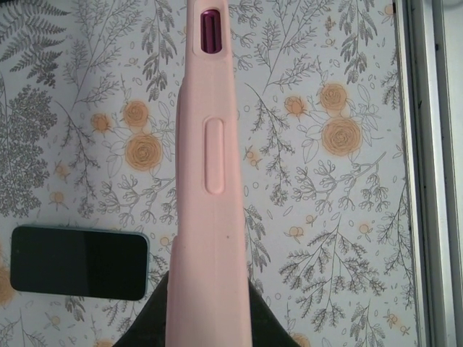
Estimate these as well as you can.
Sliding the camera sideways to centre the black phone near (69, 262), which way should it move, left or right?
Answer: Left.
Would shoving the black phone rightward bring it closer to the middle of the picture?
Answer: Yes.
